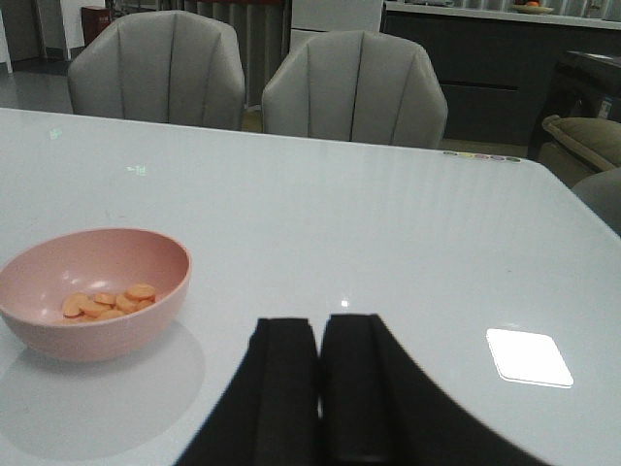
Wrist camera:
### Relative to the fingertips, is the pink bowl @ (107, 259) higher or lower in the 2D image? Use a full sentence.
In the 2D image, the pink bowl @ (107, 259) appears higher than the fingertips.

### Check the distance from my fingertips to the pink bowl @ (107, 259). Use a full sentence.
From the end effector fingertips to the pink bowl @ (107, 259) it is 13.5 inches.

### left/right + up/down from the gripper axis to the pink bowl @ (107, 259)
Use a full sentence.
The alignment correction needed for the pink bowl @ (107, 259) in gripper coordinates is 7.0 inches to the left and 4.1 inches down.

